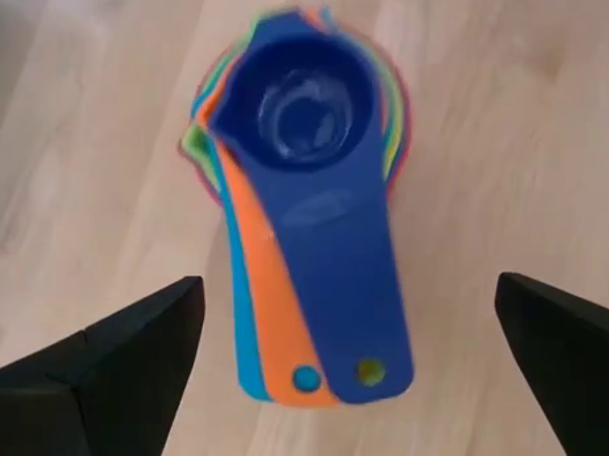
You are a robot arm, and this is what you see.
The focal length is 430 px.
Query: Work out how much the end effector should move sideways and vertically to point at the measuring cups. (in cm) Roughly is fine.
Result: left 1 / up 2
